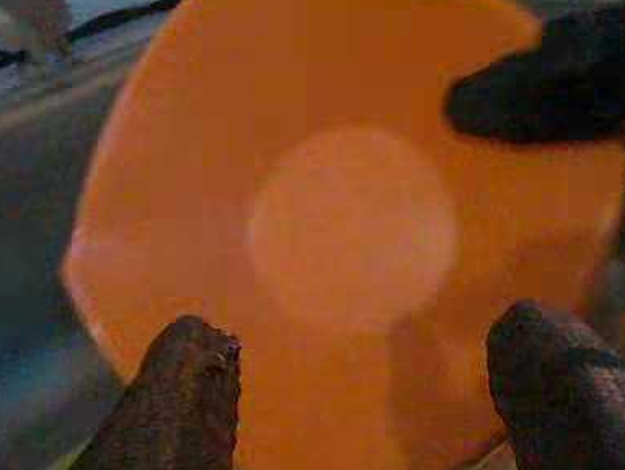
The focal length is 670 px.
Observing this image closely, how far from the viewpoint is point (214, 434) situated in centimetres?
8.0

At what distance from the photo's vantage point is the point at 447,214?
26.8cm

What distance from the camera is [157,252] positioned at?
294 millimetres

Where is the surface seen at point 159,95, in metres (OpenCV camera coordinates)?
(-0.064, -0.058, 0.284)

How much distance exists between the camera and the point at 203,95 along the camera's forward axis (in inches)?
11.42

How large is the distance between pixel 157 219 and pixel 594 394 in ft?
0.807

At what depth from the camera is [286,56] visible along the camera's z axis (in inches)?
11.22

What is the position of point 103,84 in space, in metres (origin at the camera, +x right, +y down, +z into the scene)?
(-0.133, -0.095, 0.431)

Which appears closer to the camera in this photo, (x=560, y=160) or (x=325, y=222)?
(x=560, y=160)

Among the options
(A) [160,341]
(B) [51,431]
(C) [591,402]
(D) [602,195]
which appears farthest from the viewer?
(B) [51,431]

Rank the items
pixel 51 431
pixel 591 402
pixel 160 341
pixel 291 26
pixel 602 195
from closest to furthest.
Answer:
1. pixel 591 402
2. pixel 160 341
3. pixel 602 195
4. pixel 291 26
5. pixel 51 431

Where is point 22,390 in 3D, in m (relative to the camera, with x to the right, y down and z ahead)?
(-0.183, 0.099, 0.409)

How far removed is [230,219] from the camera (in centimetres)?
30.7

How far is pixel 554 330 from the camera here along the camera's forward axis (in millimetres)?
88

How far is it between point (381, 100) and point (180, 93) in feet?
0.279

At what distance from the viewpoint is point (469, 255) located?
10.14 inches

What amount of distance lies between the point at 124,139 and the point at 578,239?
18.4 cm

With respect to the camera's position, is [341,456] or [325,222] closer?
[341,456]

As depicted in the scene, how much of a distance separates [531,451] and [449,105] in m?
0.195

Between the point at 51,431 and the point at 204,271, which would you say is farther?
the point at 51,431

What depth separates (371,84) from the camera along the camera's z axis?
0.279 m

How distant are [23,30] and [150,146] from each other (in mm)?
193

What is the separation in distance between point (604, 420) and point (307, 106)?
0.789ft
